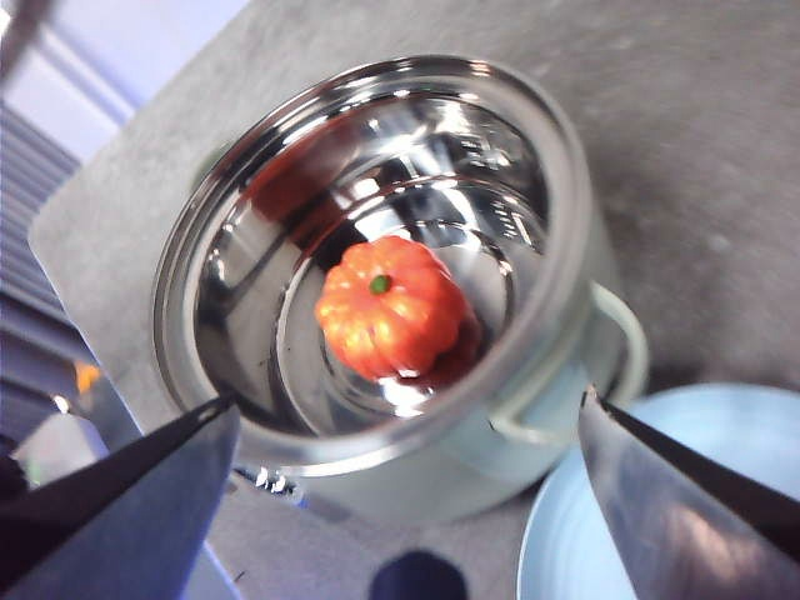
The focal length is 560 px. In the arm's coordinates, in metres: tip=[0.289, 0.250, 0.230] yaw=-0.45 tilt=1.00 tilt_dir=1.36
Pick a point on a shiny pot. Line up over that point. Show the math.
Shiny pot: pixel (288, 191)
Going straight down, the gripper lands at: (537, 554)
Offset right in the image ≈ -0.122 m
Offset up in the image ≈ 0.207 m
Image right, in the arm's axes = (cos(yaw), sin(yaw)) = (cos(-0.45), sin(-0.45)) = (0.900, -0.435)
Image up, in the arm's axes = (-sin(yaw), cos(yaw)) = (0.435, 0.900)
Move = offset right × image right + offset up × image up = -0.122 × (0.900, -0.435) + 0.207 × (0.435, 0.900) = (-0.020, 0.239) m
Target = tip + move = (0.289, 0.250) + (-0.020, 0.239) = (0.269, 0.489) m
Length of the move = √((-0.020)² + 0.239²) = 0.240 m
Lined up to begin with (within 0.02 m)? 0.240 ≥ 0.02, so no
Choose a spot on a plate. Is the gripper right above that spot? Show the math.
Plate: pixel (576, 540)
Going straight down, the gripper lands at: (537, 554)
Offset right in the image ≈ 0.019 m
Offset up in the image ≈ 0.008 m
Image right, in the arm's axes = (cos(yaw), sin(yaw)) = (cos(-0.45), sin(-0.45)) = (0.900, -0.435)
Image up, in the arm's axes = (-sin(yaw), cos(yaw)) = (0.435, 0.900)
Move = offset right × image right + offset up × image up = 0.019 × (0.900, -0.435) + 0.008 × (0.435, 0.900) = (0.021, -0.001) m
Target = tip + move = (0.289, 0.250) + (0.021, -0.001) = (0.310, 0.249) m
Length of the move = √(0.021² + (-0.001)²) = 0.021 m
Lined up (within 0.02 m)? 0.021 ≥ 0.02, so no
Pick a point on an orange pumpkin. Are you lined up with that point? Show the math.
Orange pumpkin: pixel (388, 306)
Going straight down, the gripper lands at: (537, 554)
Offset right in the image ≈ -0.050 m
Offset up in the image ≈ 0.105 m
Image right, in the arm's axes = (cos(yaw), sin(yaw)) = (cos(-0.45), sin(-0.45)) = (0.900, -0.435)
Image up, in the arm's axes = (-sin(yaw), cos(yaw)) = (0.435, 0.900)
Move = offset right × image right + offset up × image up = -0.050 × (0.900, -0.435) + 0.105 × (0.435, 0.900) = (0.001, 0.116) m
Target = tip + move = (0.289, 0.250) + (0.001, 0.116) = (0.290, 0.366) m
Length of the move = √(0.001² + 0.116²) = 0.116 m
Lined up (within 0.02 m)? 0.116 ≥ 0.02, so no
